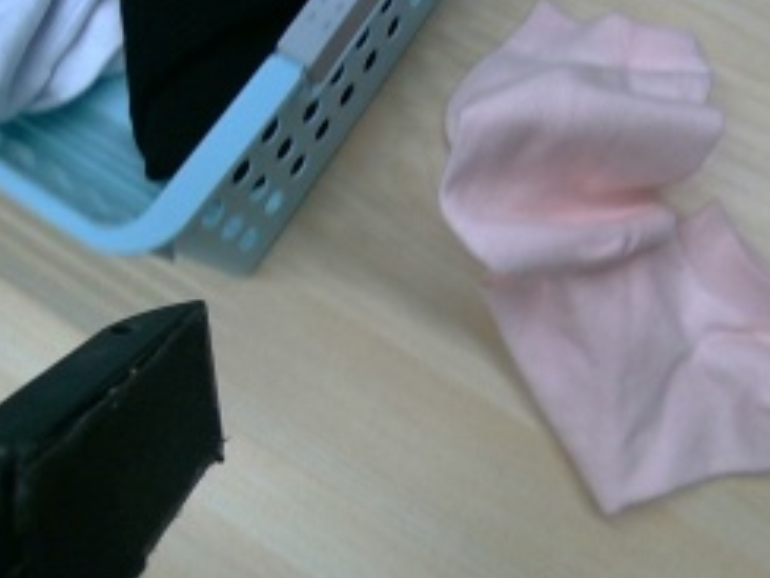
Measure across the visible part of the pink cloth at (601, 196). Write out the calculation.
Physical size ~ 18.0 cm
Opposite edges: (512, 36), (755, 472)
Apparent size = sqrt((755 - 512)**2 + (472 - 36)**2) = 499 px
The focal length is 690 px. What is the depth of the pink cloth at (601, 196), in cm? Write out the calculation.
Distance from the camera = focal length * physical size / apparent size = 690 * 18.0 / 499 = 24.9 cm
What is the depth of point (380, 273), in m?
0.249
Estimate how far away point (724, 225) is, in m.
0.246
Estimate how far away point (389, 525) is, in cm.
23.3
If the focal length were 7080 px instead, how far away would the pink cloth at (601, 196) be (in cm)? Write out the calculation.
Distance from the camera = focal length * physical size / apparent size = 7080 * 18.0 / 499 = 255.4 cm
